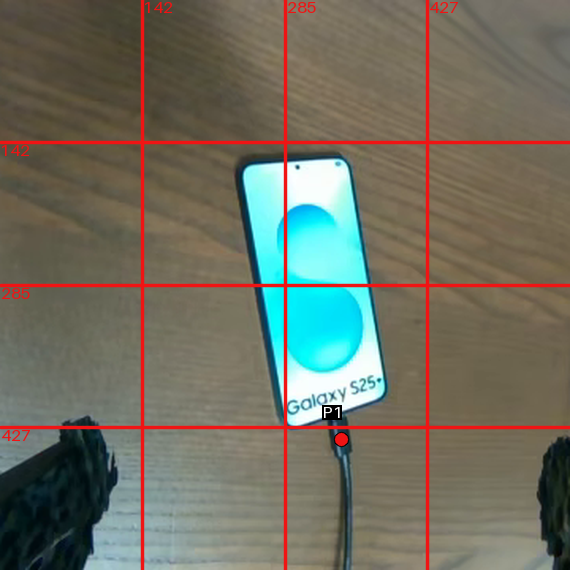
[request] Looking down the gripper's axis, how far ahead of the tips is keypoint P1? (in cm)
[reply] 17.4 centimeters ahead.
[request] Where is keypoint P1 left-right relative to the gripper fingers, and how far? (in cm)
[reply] Looks like 1.0 centimeters right.
